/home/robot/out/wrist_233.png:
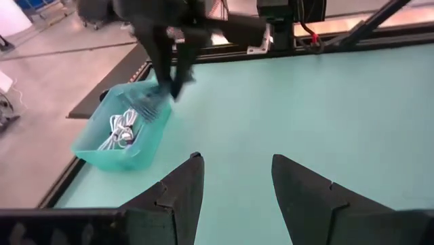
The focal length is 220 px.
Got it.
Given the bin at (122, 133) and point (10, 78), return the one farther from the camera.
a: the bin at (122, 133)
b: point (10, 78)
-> b: point (10, 78)
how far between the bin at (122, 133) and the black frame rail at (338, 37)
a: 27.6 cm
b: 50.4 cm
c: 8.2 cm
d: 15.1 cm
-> b: 50.4 cm
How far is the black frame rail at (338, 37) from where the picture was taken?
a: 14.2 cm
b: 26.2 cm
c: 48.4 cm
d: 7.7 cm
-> c: 48.4 cm
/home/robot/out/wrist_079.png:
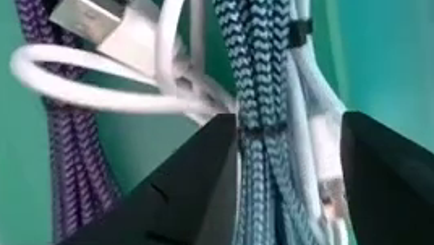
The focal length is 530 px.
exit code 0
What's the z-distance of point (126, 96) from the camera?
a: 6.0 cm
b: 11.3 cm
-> b: 11.3 cm
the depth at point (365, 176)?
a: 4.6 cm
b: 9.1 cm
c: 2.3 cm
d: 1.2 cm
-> b: 9.1 cm
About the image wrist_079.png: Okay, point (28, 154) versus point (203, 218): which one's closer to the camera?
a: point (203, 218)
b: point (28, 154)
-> a: point (203, 218)
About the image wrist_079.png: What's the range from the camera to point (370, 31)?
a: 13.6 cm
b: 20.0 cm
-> a: 13.6 cm
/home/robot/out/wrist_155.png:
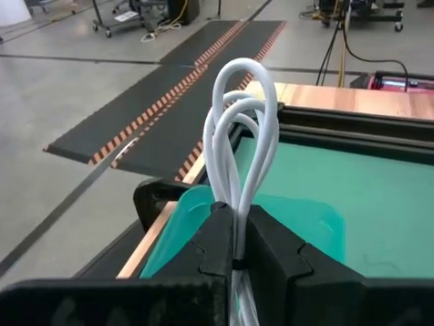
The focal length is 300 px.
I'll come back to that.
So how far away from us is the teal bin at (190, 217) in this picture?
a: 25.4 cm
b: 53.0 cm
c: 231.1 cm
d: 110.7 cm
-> a: 25.4 cm
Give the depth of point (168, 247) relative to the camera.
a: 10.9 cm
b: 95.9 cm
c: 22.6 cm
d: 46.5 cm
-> c: 22.6 cm
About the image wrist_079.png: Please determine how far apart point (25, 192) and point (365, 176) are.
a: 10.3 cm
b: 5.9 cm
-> a: 10.3 cm
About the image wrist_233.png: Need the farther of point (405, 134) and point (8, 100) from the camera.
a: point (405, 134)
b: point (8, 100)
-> b: point (8, 100)
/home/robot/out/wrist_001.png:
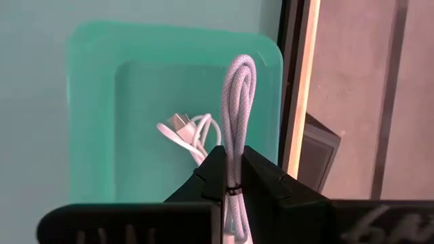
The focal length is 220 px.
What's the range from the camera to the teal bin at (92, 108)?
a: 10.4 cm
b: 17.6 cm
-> b: 17.6 cm
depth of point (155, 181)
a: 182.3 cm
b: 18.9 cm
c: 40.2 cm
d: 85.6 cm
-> b: 18.9 cm
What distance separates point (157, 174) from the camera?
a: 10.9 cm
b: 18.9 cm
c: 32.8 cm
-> b: 18.9 cm
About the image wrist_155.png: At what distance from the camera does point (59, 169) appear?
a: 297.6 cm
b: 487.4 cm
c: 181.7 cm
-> c: 181.7 cm
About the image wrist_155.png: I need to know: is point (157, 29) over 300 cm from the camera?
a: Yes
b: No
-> a: Yes
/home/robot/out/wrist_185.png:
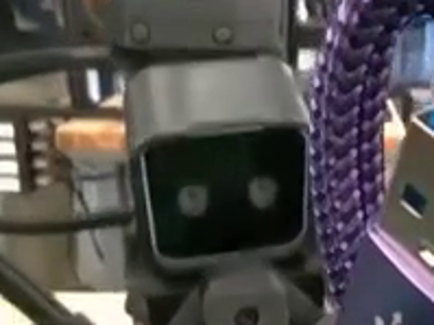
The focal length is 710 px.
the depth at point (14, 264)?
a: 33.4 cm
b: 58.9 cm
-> b: 58.9 cm
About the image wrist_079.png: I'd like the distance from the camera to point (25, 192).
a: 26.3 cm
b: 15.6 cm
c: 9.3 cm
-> b: 15.6 cm
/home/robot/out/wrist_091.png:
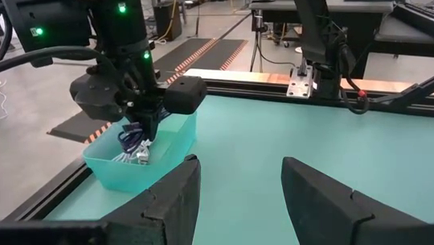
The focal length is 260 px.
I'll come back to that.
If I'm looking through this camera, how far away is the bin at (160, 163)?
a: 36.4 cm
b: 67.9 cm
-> a: 36.4 cm
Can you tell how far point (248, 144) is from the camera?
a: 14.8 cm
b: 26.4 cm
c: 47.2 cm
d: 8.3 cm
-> c: 47.2 cm
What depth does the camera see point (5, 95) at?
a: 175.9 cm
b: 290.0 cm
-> b: 290.0 cm
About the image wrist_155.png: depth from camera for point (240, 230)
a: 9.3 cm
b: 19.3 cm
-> a: 9.3 cm
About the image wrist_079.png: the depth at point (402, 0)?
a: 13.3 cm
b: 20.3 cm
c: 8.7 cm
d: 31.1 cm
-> a: 13.3 cm
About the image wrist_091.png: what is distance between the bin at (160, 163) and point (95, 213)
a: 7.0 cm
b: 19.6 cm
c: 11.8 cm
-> c: 11.8 cm
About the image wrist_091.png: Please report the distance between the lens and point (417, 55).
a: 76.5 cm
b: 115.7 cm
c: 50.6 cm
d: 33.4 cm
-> a: 76.5 cm
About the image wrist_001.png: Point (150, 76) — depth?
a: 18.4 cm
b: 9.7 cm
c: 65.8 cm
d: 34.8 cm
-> a: 18.4 cm
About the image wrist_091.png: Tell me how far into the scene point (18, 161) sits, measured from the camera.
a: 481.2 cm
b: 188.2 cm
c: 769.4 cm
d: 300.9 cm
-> b: 188.2 cm
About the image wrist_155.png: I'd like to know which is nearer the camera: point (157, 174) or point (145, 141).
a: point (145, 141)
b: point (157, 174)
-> b: point (157, 174)
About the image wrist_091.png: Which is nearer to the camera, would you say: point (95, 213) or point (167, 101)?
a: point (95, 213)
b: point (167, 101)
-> b: point (167, 101)
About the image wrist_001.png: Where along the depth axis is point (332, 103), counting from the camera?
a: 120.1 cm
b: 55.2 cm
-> a: 120.1 cm
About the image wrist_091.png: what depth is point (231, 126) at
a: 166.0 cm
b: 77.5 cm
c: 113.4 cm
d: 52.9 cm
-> d: 52.9 cm
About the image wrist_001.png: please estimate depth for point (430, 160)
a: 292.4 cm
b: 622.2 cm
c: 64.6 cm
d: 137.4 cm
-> d: 137.4 cm
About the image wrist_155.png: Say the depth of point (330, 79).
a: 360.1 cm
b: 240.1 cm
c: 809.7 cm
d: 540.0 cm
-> b: 240.1 cm
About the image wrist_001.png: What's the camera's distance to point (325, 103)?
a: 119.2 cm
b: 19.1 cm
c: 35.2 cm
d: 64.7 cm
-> a: 119.2 cm
